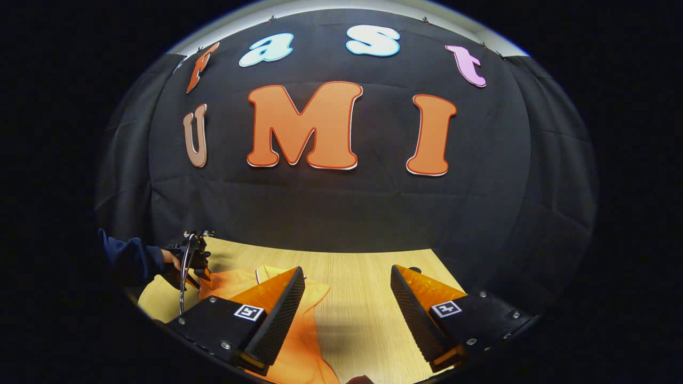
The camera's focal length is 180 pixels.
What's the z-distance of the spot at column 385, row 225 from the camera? about 582 millimetres
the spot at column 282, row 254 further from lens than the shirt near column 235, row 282 yes
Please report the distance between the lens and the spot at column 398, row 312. about 341 millimetres
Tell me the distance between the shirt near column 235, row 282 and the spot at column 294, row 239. about 296 millimetres
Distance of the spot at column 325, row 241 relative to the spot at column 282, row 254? about 182 millimetres
